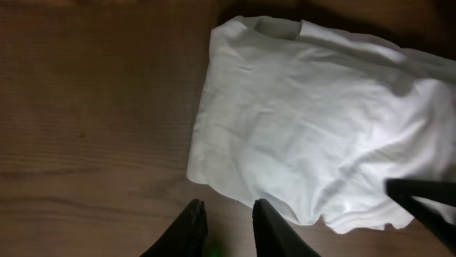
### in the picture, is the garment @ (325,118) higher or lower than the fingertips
Higher

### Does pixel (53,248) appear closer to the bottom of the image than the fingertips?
Yes

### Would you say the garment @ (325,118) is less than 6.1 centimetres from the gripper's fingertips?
No

